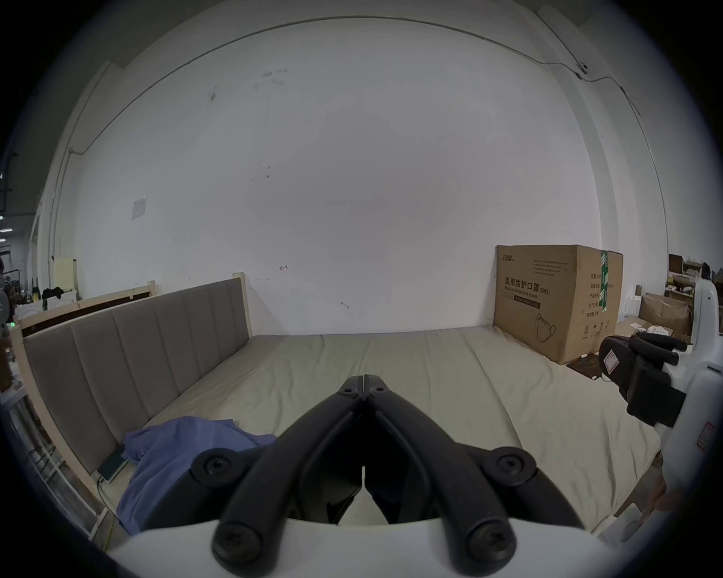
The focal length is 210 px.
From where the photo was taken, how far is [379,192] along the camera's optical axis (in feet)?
3.56

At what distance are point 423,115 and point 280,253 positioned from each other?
3.978 ft

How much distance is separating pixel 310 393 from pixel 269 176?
1.15 m

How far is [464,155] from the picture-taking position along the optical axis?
3.421 feet

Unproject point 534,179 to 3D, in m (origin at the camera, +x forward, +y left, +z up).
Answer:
(1.048, -1.219, 0.782)

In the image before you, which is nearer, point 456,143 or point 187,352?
point 187,352

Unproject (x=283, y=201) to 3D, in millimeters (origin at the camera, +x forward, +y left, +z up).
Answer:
(1084, 437, 499)

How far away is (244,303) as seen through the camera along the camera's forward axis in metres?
1.12

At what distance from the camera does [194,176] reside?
40.57 inches

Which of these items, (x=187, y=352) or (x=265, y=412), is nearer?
(x=265, y=412)

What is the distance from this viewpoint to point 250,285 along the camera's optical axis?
1.16 metres

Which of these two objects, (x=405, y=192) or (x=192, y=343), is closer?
(x=192, y=343)

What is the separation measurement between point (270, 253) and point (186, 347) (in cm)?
68.5

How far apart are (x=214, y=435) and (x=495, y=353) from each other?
1.07 metres

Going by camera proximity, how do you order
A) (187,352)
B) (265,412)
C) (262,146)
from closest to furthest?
1. (265,412)
2. (187,352)
3. (262,146)

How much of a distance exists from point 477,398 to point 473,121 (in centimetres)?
156.4

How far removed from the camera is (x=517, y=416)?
16.50 inches

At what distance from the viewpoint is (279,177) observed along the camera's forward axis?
1060mm

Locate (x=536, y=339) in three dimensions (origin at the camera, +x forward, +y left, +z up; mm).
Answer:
(791, -841, -241)

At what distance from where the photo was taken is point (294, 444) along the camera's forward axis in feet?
0.18

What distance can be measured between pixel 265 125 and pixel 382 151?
77.1 centimetres

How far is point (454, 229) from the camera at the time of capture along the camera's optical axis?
1121 millimetres

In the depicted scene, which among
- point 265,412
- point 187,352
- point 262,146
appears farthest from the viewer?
point 262,146
